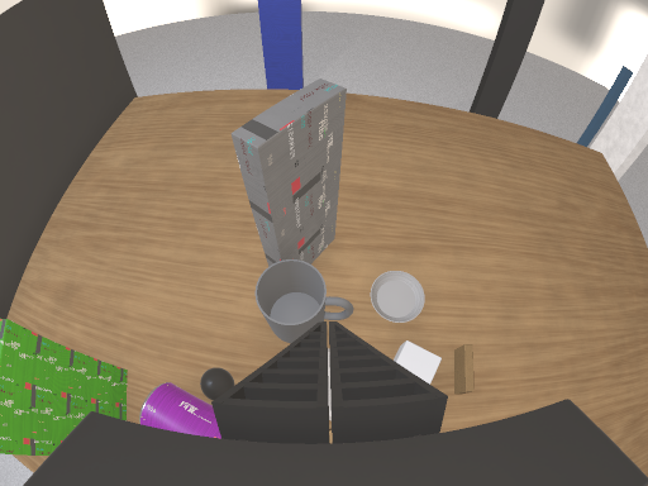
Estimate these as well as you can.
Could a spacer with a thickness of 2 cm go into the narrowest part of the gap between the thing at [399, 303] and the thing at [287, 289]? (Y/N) Y
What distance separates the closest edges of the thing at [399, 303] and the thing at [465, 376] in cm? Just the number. 7
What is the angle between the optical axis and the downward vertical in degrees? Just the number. 31
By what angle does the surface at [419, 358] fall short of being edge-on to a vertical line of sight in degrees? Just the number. 90
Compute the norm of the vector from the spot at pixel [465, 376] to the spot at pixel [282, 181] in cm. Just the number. 31
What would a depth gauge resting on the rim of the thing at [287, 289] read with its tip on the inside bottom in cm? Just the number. 9
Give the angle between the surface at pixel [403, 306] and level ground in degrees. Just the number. 1
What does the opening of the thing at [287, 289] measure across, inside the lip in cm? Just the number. 7
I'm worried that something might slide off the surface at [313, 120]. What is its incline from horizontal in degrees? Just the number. 90
